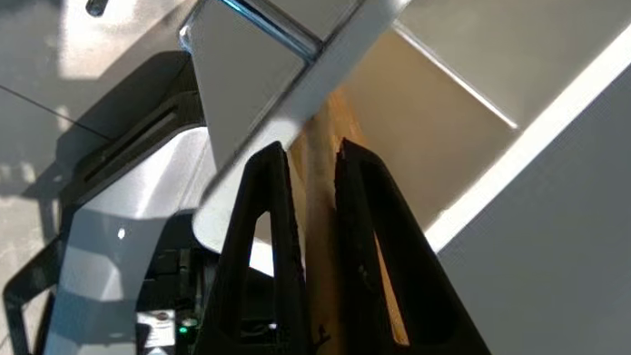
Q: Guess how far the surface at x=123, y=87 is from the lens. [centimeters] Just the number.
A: 77
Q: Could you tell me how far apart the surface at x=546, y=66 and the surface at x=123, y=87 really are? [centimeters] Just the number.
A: 67
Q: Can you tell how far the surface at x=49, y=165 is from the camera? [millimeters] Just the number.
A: 796
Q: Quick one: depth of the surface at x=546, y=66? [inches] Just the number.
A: 7
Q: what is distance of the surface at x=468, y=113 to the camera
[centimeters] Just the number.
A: 20
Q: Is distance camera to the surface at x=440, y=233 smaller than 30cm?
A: yes
